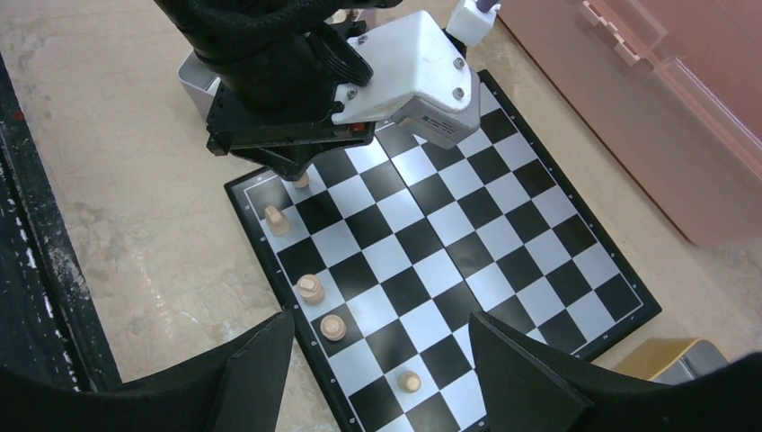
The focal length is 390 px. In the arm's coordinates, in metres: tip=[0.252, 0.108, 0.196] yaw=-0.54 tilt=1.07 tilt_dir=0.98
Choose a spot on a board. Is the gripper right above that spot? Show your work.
Board: at (438, 233)
Going straight down, the gripper lands at: (363, 338)
Error right in the picture ≈ 0.064 m
Error up in the picture ≈ 0.087 m
Picture right, in the arm's axes = (cos(yaw), sin(yaw)) = (cos(-0.54), sin(-0.54)) = (0.858, -0.514)
Picture up, in the arm's axes = (-sin(yaw), cos(yaw)) = (0.514, 0.858)
Move = error right × picture right + error up × picture up = 0.064 × (0.858, -0.514) + 0.087 × (0.514, 0.858) = (0.100, 0.042) m
Goal = tip + move = (0.252, 0.108) + (0.100, 0.042) = (0.352, 0.150) m
Distance to move = √(0.100² + 0.042²) = 0.108 m
Lined up (within 0.02 m)? 0.108 ≥ 0.02, so no
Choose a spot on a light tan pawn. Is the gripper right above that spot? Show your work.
Light tan pawn: at (310, 287)
Going straight down, the gripper lands at: (363, 338)
Error right in the picture ≈ -0.041 m
Error up in the picture ≈ 0.036 m
Picture right, in the arm's axes = (cos(yaw), sin(yaw)) = (cos(-0.54), sin(-0.54)) = (0.858, -0.514)
Picture up, in the arm's axes = (-sin(yaw), cos(yaw)) = (0.514, 0.858)
Move = error right × picture right + error up × picture up = -0.041 × (0.858, -0.514) + 0.036 × (0.514, 0.858) = (-0.017, 0.052) m
Goal = tip + move = (0.252, 0.108) + (-0.017, 0.052) = (0.235, 0.160) m
Distance to move = √((-0.017)² + 0.052²) = 0.055 m
Lined up (within 0.02 m)? 0.055 ≥ 0.02, so no
